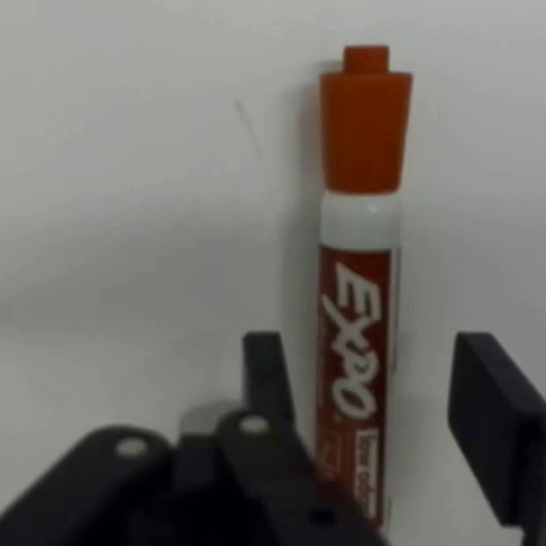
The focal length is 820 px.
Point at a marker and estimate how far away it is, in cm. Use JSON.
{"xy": [367, 89], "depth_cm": 16.1}
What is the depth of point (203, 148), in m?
0.179
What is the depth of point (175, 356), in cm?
19.1
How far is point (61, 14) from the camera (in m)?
0.170
